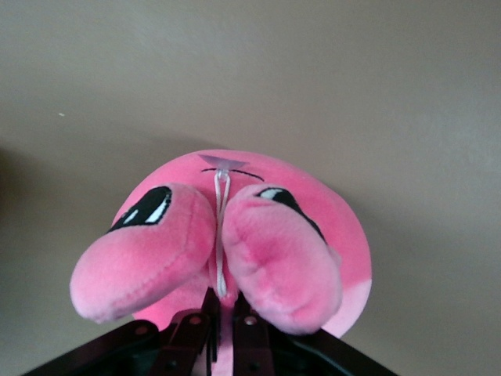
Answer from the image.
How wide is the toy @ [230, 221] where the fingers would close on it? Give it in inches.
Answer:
3.2 inches.
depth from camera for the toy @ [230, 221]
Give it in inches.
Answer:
4.6 inches.
